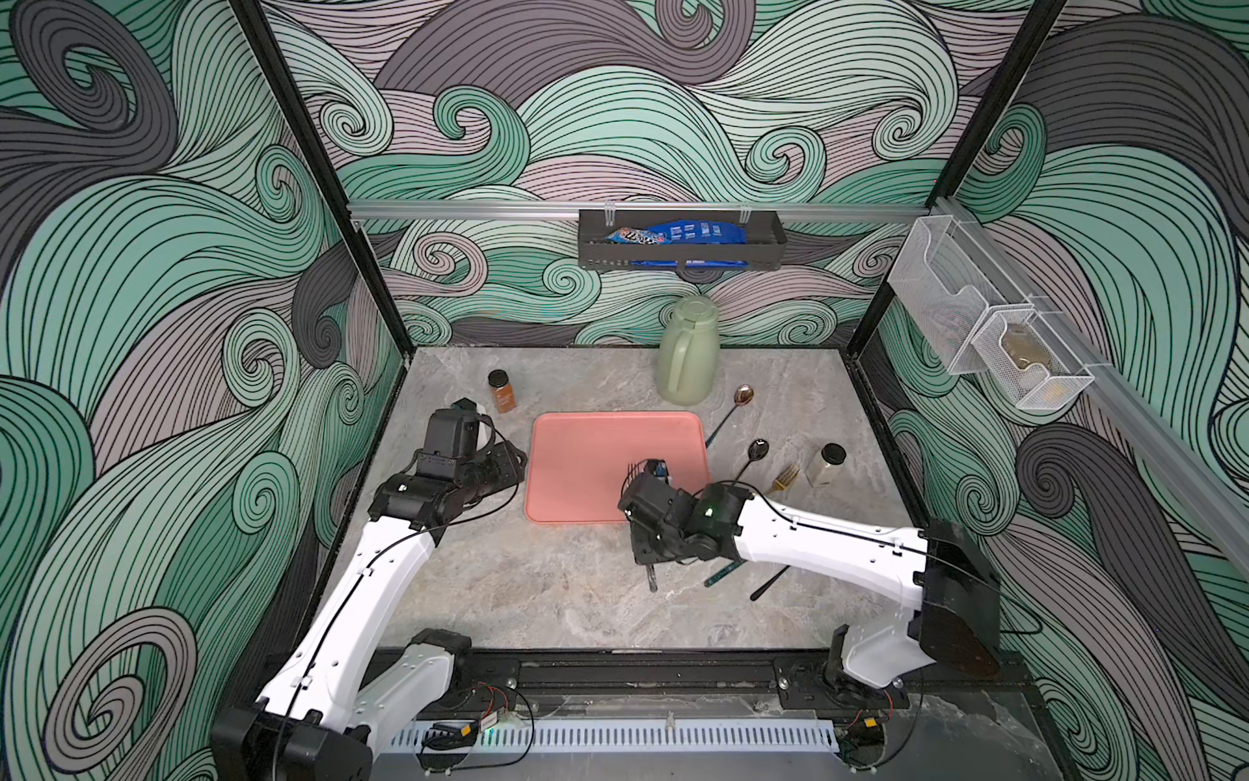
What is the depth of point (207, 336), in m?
0.658
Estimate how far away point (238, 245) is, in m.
0.716
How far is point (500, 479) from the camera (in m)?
0.685
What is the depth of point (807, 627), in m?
0.808
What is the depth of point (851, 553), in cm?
46.9
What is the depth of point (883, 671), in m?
0.584
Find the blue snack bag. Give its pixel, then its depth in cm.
(677, 232), 94.3 cm
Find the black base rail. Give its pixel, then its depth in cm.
(641, 675), 76.6 cm
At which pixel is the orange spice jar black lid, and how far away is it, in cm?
(498, 378), 104.0 cm
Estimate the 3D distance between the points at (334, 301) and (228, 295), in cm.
27.3
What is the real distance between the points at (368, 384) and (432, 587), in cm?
50.7
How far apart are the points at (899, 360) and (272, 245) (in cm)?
128.6
